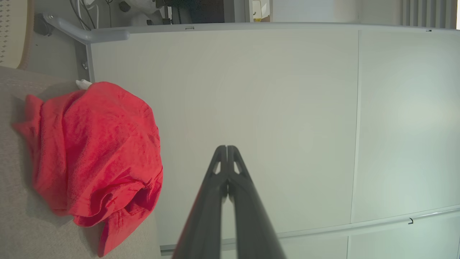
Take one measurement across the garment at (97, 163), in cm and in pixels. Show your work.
Real span: about 20.4 cm
Endpoints: (73, 91), (124, 240)
Apparent span = sqrt((124 - 73)^2 + (240 - 91)^2) = 157 px
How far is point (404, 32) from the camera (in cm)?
70.9
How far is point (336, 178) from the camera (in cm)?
81.9
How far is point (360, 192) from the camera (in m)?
0.838
